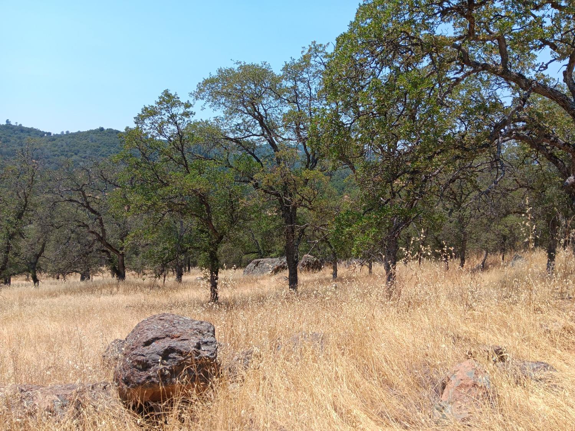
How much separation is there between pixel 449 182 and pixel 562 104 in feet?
9.19

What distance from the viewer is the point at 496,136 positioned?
25.3 feet

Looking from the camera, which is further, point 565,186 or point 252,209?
point 252,209

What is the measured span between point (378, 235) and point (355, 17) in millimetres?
4618

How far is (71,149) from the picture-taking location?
79000 millimetres

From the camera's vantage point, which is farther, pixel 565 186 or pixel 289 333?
pixel 565 186

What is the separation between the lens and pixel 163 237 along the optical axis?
17.8m

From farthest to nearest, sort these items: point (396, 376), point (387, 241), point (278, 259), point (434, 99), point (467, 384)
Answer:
point (278, 259) → point (387, 241) → point (434, 99) → point (396, 376) → point (467, 384)

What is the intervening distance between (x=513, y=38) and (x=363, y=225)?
5322 millimetres

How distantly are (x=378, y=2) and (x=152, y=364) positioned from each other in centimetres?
742

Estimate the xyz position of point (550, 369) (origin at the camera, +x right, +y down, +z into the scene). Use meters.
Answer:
(2.54, 1.48, 3.49)

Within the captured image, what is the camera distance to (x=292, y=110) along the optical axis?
41.4ft

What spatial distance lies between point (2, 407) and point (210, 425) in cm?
196

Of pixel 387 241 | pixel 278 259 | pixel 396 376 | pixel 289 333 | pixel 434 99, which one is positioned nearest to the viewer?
pixel 396 376

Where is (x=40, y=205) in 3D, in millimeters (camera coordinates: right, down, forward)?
(-16377, -636, 24078)

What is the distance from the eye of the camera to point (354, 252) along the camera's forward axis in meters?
7.49

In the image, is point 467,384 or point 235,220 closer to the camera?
point 467,384

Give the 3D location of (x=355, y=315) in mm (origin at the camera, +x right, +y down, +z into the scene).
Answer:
(1046, 1546, 5605)

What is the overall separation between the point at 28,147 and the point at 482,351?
2820 centimetres

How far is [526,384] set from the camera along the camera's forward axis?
10.1 ft

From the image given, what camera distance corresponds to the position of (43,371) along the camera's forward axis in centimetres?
512

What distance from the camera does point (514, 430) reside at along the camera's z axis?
2572 millimetres

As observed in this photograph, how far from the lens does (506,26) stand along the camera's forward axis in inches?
274
